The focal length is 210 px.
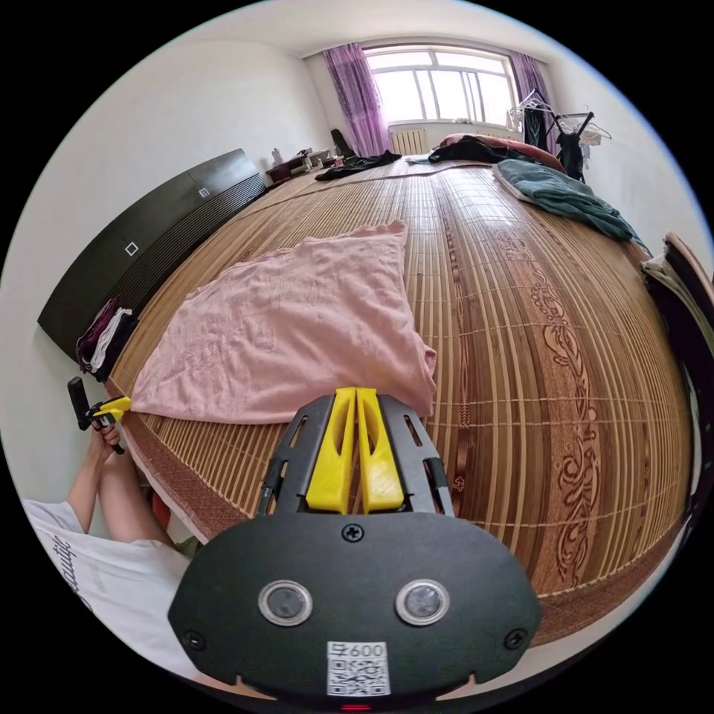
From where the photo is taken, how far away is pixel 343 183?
0.731 m

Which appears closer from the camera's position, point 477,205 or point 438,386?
point 438,386

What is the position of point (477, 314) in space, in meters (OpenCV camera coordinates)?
(0.135, -0.060, 0.210)

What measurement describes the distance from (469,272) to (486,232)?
122 millimetres

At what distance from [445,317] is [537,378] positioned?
12.4 cm

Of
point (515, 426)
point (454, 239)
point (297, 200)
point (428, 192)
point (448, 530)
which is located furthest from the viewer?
point (297, 200)

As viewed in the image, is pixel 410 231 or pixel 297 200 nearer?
pixel 410 231

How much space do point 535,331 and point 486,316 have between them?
57 mm

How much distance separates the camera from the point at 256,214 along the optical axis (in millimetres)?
826

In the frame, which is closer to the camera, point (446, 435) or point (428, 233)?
point (446, 435)

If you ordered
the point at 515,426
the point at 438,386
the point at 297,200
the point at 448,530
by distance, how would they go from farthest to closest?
1. the point at 297,200
2. the point at 438,386
3. the point at 515,426
4. the point at 448,530

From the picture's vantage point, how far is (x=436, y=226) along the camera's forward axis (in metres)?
0.350

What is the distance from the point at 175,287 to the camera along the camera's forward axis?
2.147 feet

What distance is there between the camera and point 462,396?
0.586 ft

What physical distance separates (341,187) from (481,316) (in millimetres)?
878

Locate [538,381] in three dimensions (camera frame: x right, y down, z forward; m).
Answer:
(0.158, 0.012, 0.143)

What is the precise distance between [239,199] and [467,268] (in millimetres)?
2137

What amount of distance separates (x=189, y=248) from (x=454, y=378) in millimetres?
1803

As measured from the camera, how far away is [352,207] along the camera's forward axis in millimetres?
513

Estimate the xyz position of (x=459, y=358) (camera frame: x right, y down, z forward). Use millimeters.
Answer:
(103, -9, 199)

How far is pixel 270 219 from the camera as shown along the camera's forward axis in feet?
2.227

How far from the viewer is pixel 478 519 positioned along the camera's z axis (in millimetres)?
118

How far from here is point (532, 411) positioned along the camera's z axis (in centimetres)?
13.5
